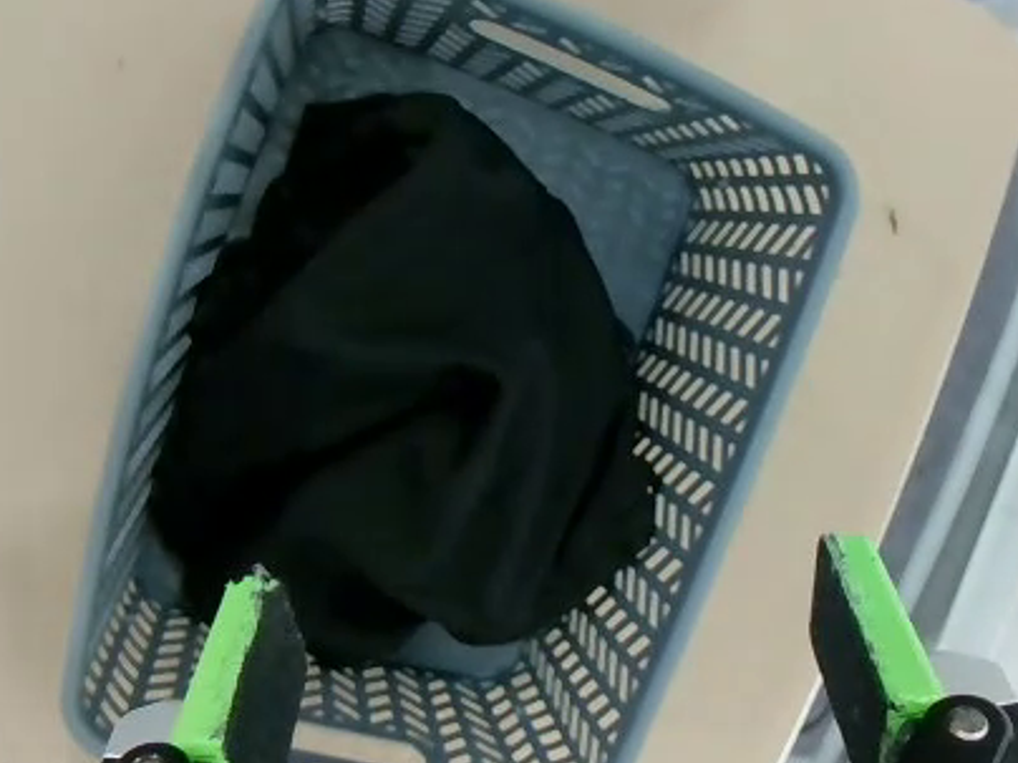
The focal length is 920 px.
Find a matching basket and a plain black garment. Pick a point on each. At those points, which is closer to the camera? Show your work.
Matching basket: at (754, 278), depth ≈ 37.2 cm
Plain black garment: at (406, 389), depth ≈ 30.9 cm
Depths: 30.9 < 37.2
Closer to the camera: plain black garment
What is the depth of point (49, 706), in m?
0.387
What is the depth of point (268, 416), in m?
0.316
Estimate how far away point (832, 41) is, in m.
0.455
